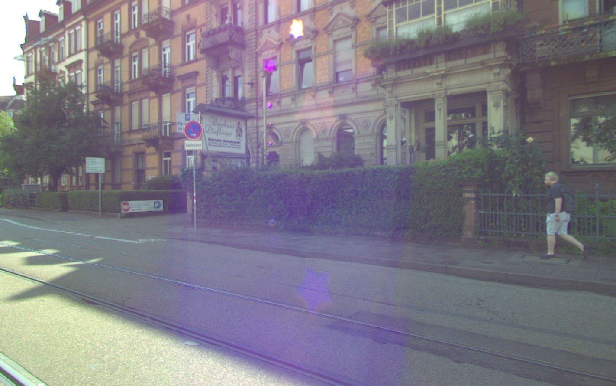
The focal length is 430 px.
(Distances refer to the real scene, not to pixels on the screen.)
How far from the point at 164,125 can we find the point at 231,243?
1877 centimetres

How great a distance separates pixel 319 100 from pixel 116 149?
696 inches

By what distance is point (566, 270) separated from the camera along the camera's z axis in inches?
312

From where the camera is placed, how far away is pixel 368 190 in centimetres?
1215

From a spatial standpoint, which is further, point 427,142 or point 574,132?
point 427,142

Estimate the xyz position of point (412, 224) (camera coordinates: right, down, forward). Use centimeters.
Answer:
(267, 77, 1154)

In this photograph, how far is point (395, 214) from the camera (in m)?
11.8

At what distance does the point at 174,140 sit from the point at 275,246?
1805cm

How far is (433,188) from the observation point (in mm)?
11053

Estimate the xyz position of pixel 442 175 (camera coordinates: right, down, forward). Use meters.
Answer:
(3.25, -0.41, 10.87)

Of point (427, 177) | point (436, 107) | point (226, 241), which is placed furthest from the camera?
point (436, 107)

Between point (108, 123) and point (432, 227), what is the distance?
1117 inches

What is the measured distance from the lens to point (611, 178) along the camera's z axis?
14.3m

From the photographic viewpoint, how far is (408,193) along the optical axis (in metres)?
11.5

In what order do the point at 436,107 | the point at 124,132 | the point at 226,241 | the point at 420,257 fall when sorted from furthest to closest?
1. the point at 124,132
2. the point at 436,107
3. the point at 226,241
4. the point at 420,257

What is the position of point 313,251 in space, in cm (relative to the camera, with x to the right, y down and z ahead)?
(11, 132, 1027)

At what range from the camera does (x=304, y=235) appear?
13.4 m

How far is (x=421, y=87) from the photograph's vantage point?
15533 mm

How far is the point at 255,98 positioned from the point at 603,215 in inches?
649

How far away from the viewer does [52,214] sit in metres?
26.1

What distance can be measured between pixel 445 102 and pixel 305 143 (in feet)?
25.8

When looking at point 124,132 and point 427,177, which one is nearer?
point 427,177

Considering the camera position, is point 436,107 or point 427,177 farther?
point 436,107
